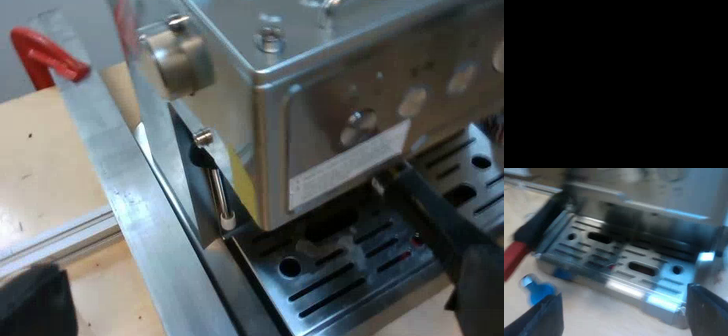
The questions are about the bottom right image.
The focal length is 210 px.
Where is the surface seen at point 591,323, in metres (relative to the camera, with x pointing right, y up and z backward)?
(-0.049, -0.123, -0.391)

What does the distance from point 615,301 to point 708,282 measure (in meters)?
0.169

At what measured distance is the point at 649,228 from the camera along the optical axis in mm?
404

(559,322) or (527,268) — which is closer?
(559,322)

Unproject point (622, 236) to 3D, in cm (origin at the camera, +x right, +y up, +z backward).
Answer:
(0.7, 3.8, -42.5)

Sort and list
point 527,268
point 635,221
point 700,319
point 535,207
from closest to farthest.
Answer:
point 700,319
point 635,221
point 527,268
point 535,207

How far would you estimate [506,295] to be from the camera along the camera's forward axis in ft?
1.484

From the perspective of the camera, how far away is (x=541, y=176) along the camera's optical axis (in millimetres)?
253

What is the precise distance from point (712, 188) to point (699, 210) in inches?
0.97

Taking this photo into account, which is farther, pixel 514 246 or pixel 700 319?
pixel 514 246

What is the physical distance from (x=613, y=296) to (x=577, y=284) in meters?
0.083

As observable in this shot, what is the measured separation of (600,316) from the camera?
1.297 ft

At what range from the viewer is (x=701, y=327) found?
0.096 meters

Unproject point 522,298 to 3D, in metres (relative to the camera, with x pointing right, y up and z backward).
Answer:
(-0.197, -0.087, -0.441)

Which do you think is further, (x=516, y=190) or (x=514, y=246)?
(x=516, y=190)

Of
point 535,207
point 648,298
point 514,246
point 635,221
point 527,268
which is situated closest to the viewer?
point 514,246

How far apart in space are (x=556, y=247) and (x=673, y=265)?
230 millimetres

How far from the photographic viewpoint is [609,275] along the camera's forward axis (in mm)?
377

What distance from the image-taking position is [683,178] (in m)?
0.178

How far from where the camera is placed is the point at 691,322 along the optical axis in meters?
0.106

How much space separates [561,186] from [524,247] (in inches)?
3.21

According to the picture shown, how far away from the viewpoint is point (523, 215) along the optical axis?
21.55 inches

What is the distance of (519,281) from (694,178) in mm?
420
